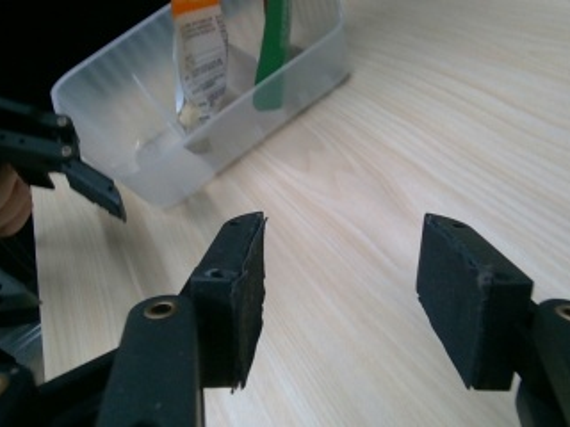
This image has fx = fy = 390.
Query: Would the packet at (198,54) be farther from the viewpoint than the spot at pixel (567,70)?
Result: Yes
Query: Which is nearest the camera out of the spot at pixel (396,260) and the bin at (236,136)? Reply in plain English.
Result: Of the spot at pixel (396,260) and the bin at (236,136), the lower depth value goes to the spot at pixel (396,260).
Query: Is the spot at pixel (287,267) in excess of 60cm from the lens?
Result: No
